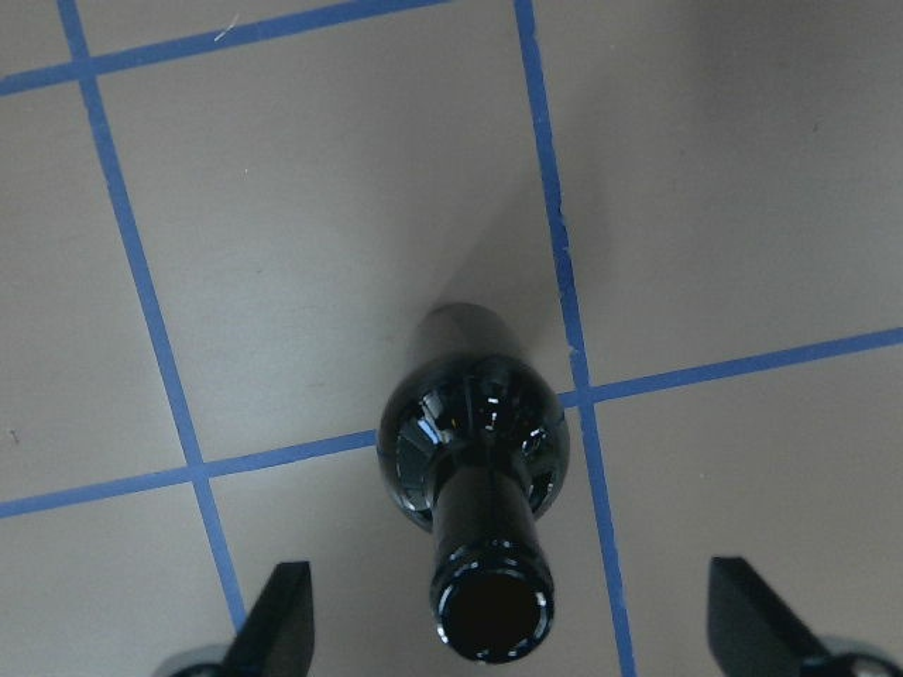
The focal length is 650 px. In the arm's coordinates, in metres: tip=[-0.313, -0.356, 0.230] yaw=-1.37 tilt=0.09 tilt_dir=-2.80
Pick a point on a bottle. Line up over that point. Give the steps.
Bottle: pixel (471, 447)
Going straight down, the gripper lands at: (505, 574)
Gap right in the picture ≈ -0.006 m
Gap up in the picture ≈ 0.012 m
Picture right, in the arm's axes = (cos(yaw), sin(yaw)) = (cos(-1.37), sin(-1.37)) = (0.199, -0.980)
Picture up, in the arm's axes = (-sin(yaw), cos(yaw)) = (0.980, 0.199)
Move = gap right * picture right + gap up * picture up = -0.006 * (0.199, -0.980) + 0.012 * (0.980, 0.199) = (0.011, 0.008) m
New position = tip + move = (-0.313, -0.356) + (0.011, 0.008) = (-0.302, -0.348) m
Length of the move = sqrt(0.011^2 + 0.008^2) = 0.014 m
Lined up before the move (within 0.02 m)? 0.014 < 0.02, so yes
